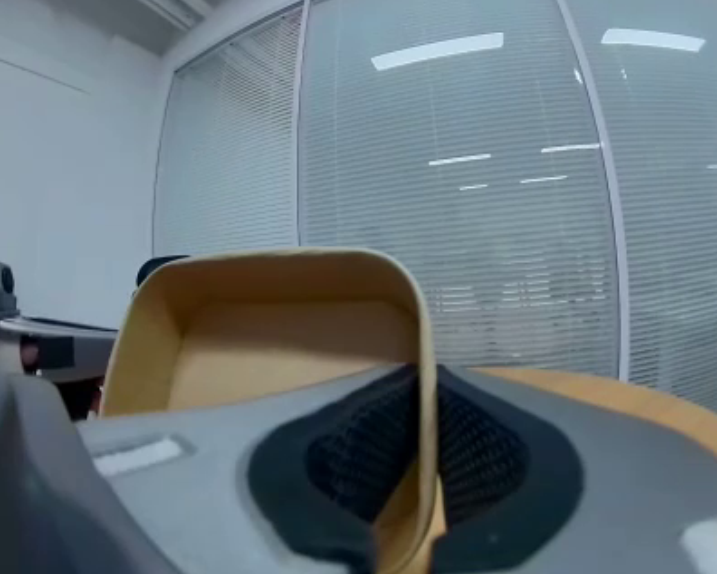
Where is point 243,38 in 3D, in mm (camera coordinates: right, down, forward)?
(-730, -1302, 1133)

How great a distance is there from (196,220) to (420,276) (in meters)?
1.17

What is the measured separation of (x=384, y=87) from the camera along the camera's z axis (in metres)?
0.85

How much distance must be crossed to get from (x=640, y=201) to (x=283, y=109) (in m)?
1.42

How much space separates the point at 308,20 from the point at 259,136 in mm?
627

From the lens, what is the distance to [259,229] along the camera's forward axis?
1149 mm

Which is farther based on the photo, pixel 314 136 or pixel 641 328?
pixel 314 136

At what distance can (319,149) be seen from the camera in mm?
991

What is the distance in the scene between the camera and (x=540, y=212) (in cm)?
68.8

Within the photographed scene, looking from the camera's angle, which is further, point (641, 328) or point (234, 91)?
point (234, 91)

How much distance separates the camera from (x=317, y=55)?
95.1 cm

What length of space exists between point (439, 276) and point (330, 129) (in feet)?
2.29

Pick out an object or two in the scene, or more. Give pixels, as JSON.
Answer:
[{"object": "container", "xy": [263, 344]}]

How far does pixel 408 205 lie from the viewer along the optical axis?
0.87 m

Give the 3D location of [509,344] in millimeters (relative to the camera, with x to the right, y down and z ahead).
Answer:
(467, 203, 791)

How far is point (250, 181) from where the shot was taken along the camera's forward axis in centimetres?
115.0

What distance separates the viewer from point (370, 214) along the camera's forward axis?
935 mm
